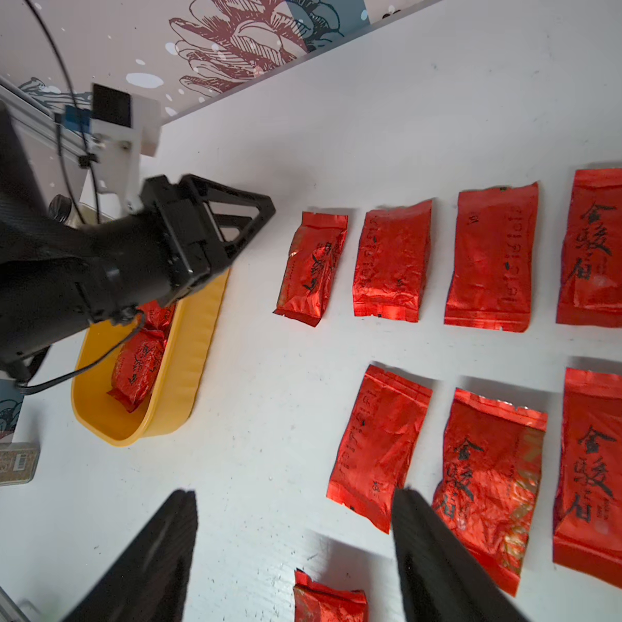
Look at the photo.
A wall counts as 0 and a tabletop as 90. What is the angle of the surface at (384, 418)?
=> 81°
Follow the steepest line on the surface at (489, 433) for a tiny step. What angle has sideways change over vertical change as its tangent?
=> 66°
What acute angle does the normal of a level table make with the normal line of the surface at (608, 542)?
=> 7°
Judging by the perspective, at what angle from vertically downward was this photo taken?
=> 33°
